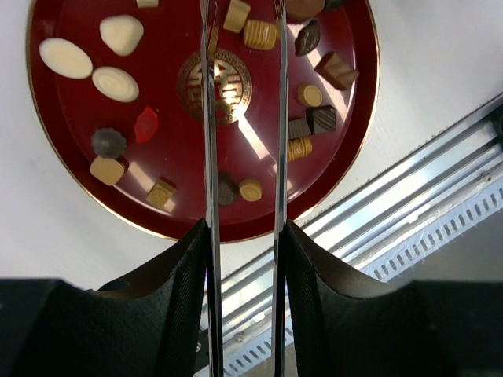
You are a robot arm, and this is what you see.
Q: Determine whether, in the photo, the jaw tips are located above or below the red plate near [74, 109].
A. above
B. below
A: B
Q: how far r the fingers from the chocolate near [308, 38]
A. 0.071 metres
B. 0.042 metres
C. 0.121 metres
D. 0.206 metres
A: D
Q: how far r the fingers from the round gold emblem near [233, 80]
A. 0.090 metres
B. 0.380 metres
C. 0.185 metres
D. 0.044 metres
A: C
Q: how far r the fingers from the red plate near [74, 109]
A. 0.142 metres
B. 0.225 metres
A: B
